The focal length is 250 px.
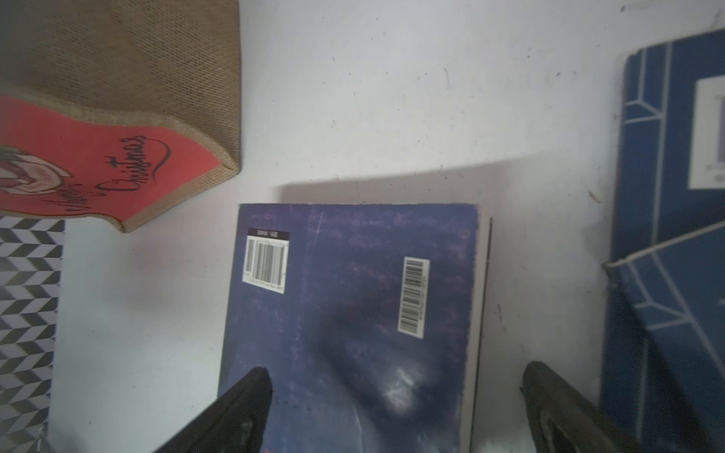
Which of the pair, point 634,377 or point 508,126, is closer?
point 634,377

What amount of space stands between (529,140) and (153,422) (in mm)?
371

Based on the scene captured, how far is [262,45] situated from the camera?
7.83 inches

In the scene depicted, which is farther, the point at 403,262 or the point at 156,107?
the point at 156,107

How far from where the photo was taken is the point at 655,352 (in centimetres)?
7.2

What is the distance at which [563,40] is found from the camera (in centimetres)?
9.6

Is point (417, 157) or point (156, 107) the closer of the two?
point (417, 157)

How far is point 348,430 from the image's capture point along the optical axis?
3.67 inches

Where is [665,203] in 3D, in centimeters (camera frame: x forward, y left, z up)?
(7.4, -8.4, 0.9)

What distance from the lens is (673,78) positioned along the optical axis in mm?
75

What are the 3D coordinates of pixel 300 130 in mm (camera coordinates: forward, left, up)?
(168, 51, 65)

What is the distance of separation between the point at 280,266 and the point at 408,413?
0.258ft

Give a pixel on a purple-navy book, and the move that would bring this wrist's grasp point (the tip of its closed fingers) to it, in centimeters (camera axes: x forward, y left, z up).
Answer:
[354, 314], offset (0.2, 0.9, 2.2)

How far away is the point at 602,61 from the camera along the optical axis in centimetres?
8.9

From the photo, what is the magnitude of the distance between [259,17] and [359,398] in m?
0.262

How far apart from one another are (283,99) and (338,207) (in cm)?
11.9

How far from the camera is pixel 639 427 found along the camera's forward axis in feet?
0.239

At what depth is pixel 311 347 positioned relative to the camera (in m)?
0.106
